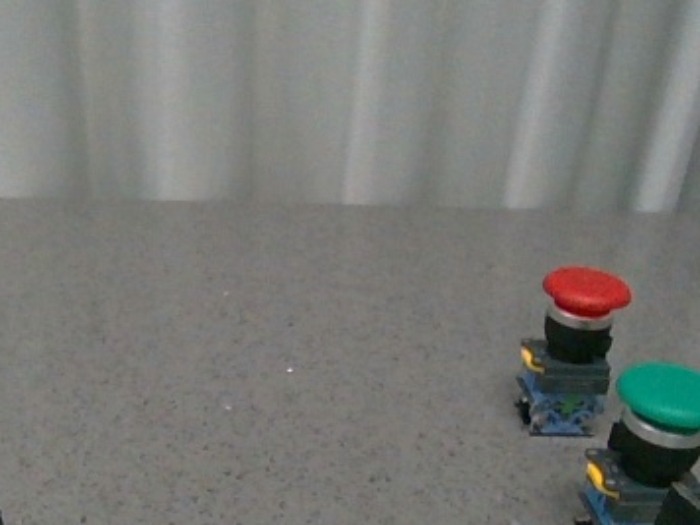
[INFO] L/R of the green-capped button @ column 673, row 396 w.r.t. gripper: right
[INFO] fingertip advance needed to reach the green-capped button @ column 673, row 396: 14.8 cm
